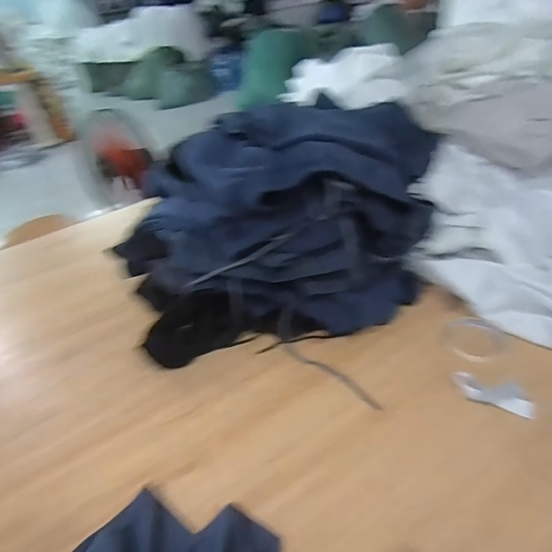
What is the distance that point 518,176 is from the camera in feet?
2.579

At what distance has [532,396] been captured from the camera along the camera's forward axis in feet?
1.744

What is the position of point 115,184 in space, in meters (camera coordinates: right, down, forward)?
(-0.674, -0.385, 1.580)

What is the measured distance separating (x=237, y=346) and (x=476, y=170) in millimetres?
609

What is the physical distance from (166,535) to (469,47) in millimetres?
1210

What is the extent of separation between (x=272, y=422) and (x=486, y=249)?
0.518 m

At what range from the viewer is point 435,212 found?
732 millimetres

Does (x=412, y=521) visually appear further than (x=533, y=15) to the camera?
No

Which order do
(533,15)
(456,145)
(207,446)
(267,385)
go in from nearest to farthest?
(207,446) → (267,385) → (456,145) → (533,15)

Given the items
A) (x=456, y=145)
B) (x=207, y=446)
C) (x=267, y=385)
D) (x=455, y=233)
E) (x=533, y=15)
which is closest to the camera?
(x=207, y=446)

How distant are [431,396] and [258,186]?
0.399 m

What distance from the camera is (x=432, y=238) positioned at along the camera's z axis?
28.60 inches

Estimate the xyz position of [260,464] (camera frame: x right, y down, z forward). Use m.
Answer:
(-0.021, 0.257, 0.511)

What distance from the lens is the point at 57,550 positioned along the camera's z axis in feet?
1.700

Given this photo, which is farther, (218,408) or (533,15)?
(533,15)

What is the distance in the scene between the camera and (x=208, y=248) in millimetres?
626

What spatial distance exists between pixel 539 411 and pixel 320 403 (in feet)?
0.986

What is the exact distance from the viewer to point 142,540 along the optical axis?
0.443m

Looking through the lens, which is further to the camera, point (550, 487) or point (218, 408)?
point (218, 408)

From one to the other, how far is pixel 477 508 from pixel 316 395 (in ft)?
0.793

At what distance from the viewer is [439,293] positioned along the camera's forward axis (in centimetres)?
68.9

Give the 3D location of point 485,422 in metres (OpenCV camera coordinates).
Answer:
(0.286, 0.200, 0.512)

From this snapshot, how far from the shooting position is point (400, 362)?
618 mm
